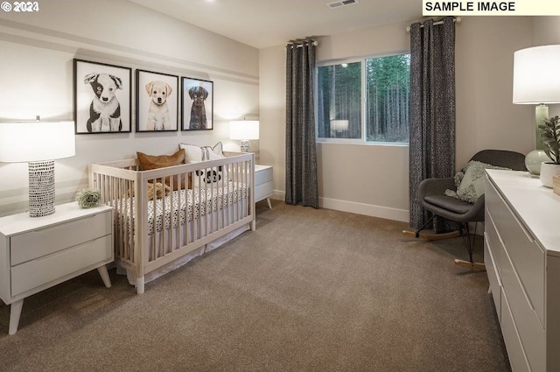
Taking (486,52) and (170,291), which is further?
(486,52)

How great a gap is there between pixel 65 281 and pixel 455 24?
4.32 meters

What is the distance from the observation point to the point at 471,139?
11.5ft

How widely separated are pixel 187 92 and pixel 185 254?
1.90m

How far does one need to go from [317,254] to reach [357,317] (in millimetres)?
1022

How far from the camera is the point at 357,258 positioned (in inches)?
115

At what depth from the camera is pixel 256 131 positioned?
432 cm

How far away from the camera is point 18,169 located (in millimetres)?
2346

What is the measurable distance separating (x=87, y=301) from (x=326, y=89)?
3.76m

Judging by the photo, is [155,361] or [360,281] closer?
[155,361]

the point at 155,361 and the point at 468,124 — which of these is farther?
the point at 468,124

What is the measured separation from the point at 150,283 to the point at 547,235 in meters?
2.41

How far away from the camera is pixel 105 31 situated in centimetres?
283

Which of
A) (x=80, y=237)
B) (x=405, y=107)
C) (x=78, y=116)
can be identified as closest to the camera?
(x=80, y=237)

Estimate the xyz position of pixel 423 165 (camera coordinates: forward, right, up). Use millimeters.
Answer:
(3641, 1621, 227)

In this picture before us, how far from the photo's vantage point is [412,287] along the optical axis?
239cm

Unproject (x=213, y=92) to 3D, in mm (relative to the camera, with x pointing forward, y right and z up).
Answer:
(4105, -839, 1189)

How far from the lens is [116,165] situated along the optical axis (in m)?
2.93

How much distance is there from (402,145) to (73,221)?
3.48 metres

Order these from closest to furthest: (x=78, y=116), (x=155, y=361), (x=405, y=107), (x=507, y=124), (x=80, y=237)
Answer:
(x=155, y=361)
(x=80, y=237)
(x=78, y=116)
(x=507, y=124)
(x=405, y=107)

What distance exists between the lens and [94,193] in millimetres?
2383

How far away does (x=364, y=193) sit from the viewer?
4.32m

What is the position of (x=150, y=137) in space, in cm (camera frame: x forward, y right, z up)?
(334, -133, 50)
